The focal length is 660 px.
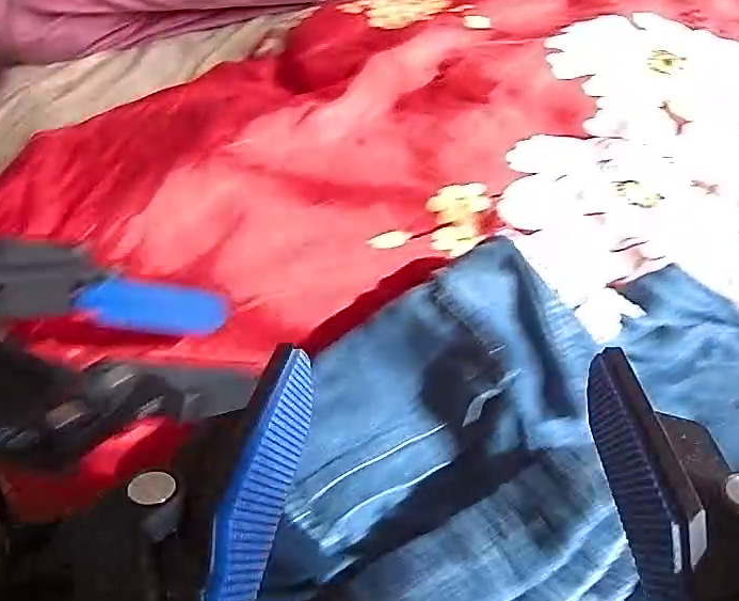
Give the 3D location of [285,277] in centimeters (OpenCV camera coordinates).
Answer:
(-4.2, -1.1, 32.5)

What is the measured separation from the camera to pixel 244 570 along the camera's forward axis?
0.288ft

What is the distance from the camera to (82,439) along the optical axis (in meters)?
0.161

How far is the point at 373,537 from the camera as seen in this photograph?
193 millimetres

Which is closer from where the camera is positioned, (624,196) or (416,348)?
(416,348)

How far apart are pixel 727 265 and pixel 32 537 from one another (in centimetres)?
29.5

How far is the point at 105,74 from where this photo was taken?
580 mm

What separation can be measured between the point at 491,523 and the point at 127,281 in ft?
0.533

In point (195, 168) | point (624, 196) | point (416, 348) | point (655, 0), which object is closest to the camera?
point (416, 348)

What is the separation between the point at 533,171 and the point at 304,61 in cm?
22.0

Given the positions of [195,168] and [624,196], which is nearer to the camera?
[624,196]

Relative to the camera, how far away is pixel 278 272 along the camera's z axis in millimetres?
329

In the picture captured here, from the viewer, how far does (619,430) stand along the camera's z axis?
0.328ft

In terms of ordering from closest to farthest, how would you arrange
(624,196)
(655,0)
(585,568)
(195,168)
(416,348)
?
(585,568), (416,348), (624,196), (195,168), (655,0)

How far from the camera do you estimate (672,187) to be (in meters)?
0.316

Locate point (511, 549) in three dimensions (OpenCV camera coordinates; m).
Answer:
(0.037, 0.069, 0.168)

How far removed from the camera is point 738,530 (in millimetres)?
71

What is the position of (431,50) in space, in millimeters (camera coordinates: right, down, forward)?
(43, -181, 451)

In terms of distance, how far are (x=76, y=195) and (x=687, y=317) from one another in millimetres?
385

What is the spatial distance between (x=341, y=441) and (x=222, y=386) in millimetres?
43

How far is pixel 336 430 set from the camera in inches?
8.62

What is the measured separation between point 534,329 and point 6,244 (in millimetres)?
209
